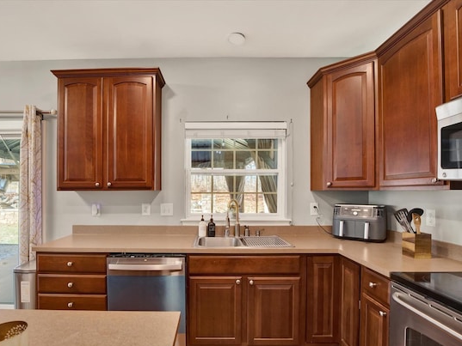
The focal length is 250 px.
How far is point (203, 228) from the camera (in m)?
2.387
